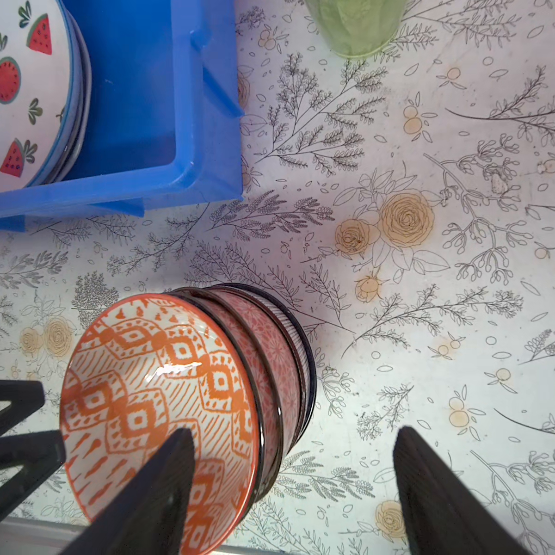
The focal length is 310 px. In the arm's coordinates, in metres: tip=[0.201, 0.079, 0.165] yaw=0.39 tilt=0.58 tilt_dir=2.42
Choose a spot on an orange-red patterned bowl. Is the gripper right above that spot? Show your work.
Orange-red patterned bowl: pixel (156, 376)
Going straight down, the gripper lands at: (346, 348)
Offset right in the image ≈ -0.105 m
Offset up in the image ≈ -0.006 m
Image right, in the arm's axes = (cos(yaw), sin(yaw)) = (cos(0.39), sin(0.39)) = (0.925, 0.380)
Image up, in the arm's axes = (-sin(yaw), cos(yaw)) = (-0.380, 0.925)
Move = offset right * image right + offset up * image up = -0.105 * (0.925, 0.380) + (-0.006) * (-0.380, 0.925) = (-0.095, -0.045) m
Target = tip + move = (0.201, 0.079) + (-0.095, -0.045) = (0.106, 0.034) m
Distance to move = sqrt((-0.095)^2 + (-0.045)^2) = 0.105 m
Lined up (within 0.02 m)? 0.105 >= 0.02, so no
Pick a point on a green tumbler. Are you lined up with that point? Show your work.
Green tumbler: pixel (356, 24)
Going straight down, the gripper lands at: (346, 348)
Offset right in the image ≈ 0.015 m
Offset up in the image ≈ 0.200 m
Image right, in the arm's axes = (cos(yaw), sin(yaw)) = (cos(0.39), sin(0.39)) = (0.925, 0.380)
Image up, in the arm's axes = (-sin(yaw), cos(yaw)) = (-0.380, 0.925)
Move = offset right * image right + offset up * image up = 0.015 * (0.925, 0.380) + 0.200 * (-0.380, 0.925) = (-0.062, 0.191) m
Target = tip + move = (0.201, 0.079) + (-0.062, 0.191) = (0.139, 0.270) m
Distance to move = sqrt((-0.062)^2 + 0.191^2) = 0.201 m
Lined up (within 0.02 m)? 0.201 >= 0.02, so no
